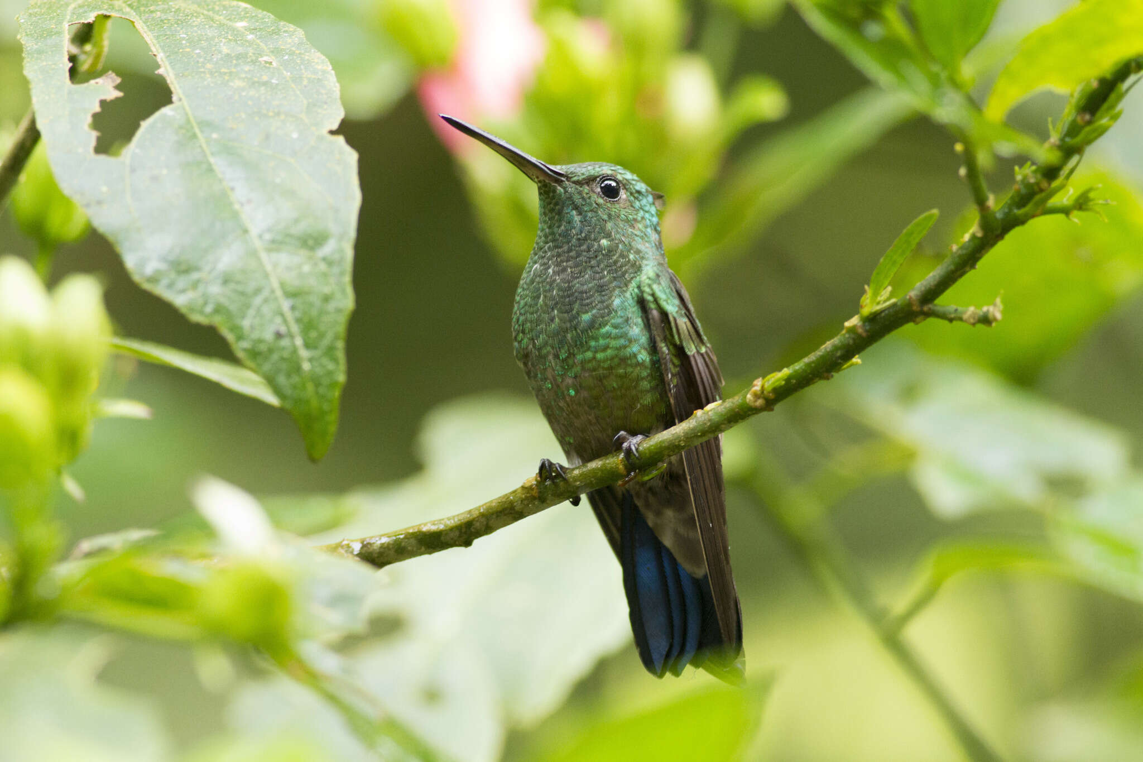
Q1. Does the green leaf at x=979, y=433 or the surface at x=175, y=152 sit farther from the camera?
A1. green leaf at x=979, y=433

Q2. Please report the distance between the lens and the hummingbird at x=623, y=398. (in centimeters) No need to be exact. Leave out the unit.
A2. 23

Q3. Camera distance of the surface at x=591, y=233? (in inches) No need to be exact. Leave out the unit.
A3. 9

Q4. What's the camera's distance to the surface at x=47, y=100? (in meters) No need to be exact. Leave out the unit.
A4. 0.16

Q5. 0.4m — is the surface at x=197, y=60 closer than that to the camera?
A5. yes

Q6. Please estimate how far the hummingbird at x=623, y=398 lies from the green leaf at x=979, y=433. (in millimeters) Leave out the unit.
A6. 116

